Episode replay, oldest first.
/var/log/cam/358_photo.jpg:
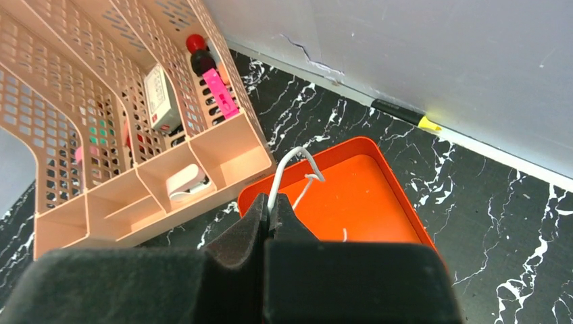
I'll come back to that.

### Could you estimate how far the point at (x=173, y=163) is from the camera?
About 387 mm.

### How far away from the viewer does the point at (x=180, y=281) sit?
About 31 mm.

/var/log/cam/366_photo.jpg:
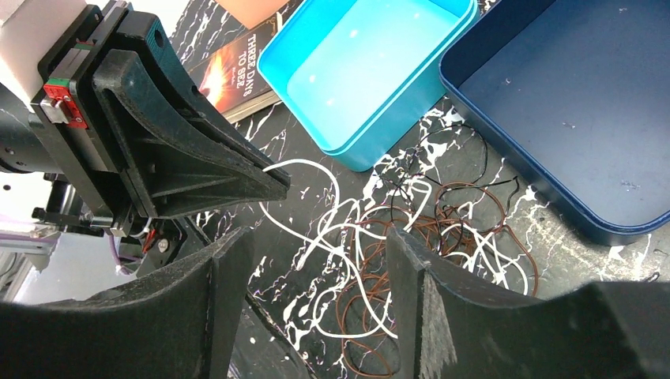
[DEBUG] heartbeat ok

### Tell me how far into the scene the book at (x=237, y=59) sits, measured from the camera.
About 507 mm.

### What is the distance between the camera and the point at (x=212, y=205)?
About 211 mm.

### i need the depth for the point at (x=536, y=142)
About 274 mm.

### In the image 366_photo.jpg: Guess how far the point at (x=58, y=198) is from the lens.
About 408 mm.

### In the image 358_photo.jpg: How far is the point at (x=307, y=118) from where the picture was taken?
About 446 mm.

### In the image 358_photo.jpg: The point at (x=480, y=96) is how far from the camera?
About 323 mm.

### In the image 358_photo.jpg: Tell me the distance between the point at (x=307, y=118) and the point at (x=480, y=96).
About 222 mm.

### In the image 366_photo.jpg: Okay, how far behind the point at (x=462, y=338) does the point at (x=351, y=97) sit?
About 319 mm.

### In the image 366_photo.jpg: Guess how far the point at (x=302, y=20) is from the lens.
About 397 mm.

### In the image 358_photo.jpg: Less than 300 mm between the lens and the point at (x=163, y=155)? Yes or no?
No.

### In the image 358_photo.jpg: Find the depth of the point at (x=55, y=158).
About 465 mm.

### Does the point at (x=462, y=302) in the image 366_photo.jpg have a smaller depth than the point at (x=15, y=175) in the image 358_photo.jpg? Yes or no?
Yes.

